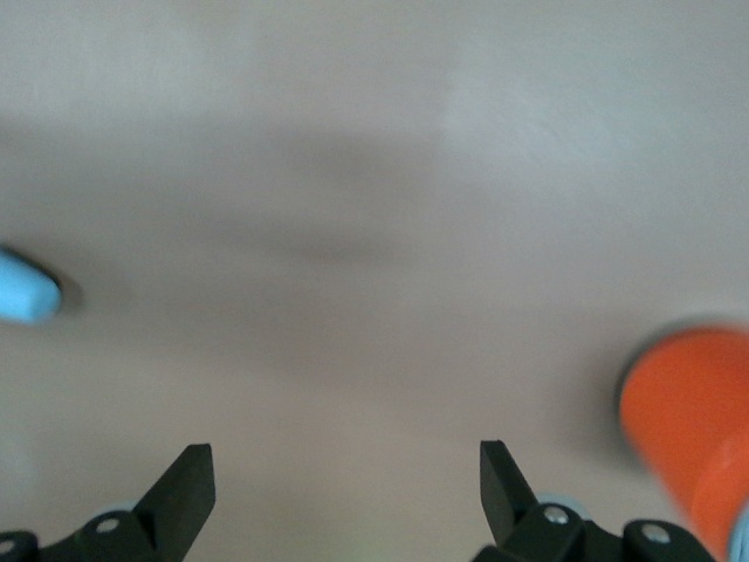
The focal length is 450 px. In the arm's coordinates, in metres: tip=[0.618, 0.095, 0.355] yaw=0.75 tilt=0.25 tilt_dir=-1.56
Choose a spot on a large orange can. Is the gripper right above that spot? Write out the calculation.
Large orange can: at (685, 386)
Spot straight below the gripper: (419, 241)
Gap right in the image ≈ 0.254 m
Gap up in the image ≈ -0.111 m
Image right, in the arm's axes = (cos(yaw), sin(yaw)) = (cos(0.75), sin(0.75)) = (0.732, 0.682)
Image up, in the arm's axes = (-sin(yaw), cos(yaw)) = (-0.682, 0.732)
Move = gap right · image right + gap up · image up = 0.254 · (0.732, 0.682) + (-0.111) · (-0.682, 0.732) = (0.262, 0.092) m
Target = tip + move = (0.618, 0.095) + (0.262, 0.092) = (0.880, 0.187) m
Length of the move = √(0.262² + 0.092²) = 0.278 m
Lined up (within 0.02 m)? 0.278 ≥ 0.02, so no
